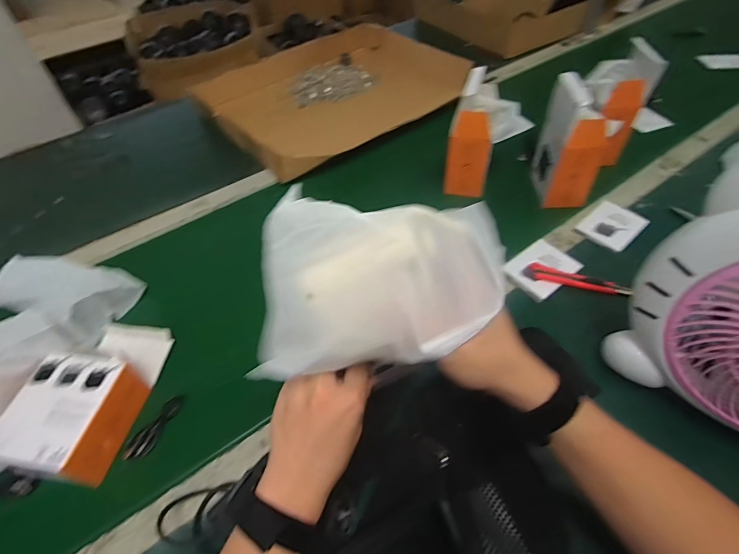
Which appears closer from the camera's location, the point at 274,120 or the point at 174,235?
the point at 174,235

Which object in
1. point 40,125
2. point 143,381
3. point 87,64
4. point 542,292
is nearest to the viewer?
point 143,381

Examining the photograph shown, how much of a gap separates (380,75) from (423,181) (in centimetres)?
36.4

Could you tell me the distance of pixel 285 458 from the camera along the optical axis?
28.9 centimetres

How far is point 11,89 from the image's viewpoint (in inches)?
71.61

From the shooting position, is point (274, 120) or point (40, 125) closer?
point (274, 120)

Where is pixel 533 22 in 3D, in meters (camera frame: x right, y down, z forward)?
(0.416, -0.643, 1.003)

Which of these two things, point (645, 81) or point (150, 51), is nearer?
point (645, 81)

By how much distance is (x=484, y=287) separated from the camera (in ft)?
0.84

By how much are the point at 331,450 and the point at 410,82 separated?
93.5 cm

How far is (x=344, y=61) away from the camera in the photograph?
1033 mm

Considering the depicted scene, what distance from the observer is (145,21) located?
1.79 metres

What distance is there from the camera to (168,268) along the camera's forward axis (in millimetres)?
653

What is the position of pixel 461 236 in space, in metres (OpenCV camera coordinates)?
(0.062, -0.027, 0.264)

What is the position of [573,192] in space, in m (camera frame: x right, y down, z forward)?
(0.324, -0.133, 0.622)

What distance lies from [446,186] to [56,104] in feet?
7.21

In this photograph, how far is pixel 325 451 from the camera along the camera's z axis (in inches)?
11.36

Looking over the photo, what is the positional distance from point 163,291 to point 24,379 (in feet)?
0.81

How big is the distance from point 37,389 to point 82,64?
8.078ft

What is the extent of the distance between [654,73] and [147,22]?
204.6 centimetres

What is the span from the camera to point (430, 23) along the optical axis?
3.870 ft

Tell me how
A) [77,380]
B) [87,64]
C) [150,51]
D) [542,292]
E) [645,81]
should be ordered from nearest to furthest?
[77,380]
[542,292]
[645,81]
[150,51]
[87,64]

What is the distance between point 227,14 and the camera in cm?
184.0
